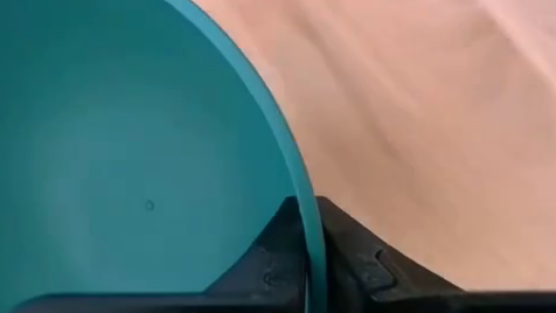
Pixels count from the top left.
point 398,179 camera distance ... 169 mm
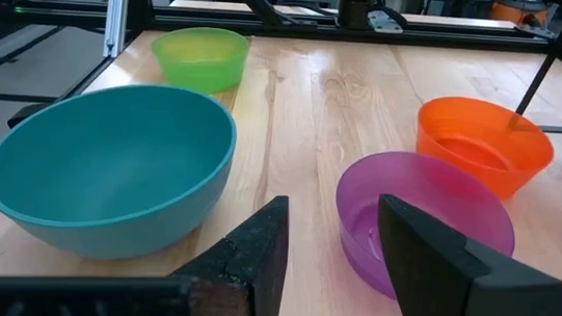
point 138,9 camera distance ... 528 mm
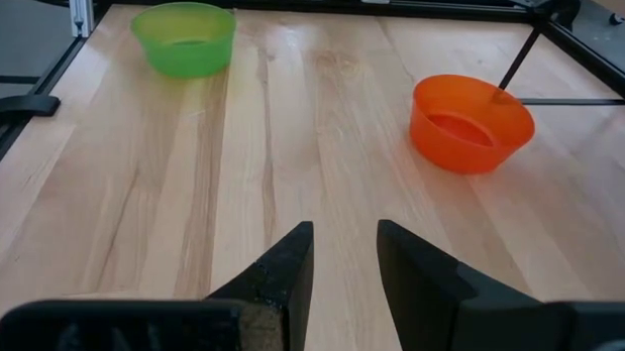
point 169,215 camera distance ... 249 mm
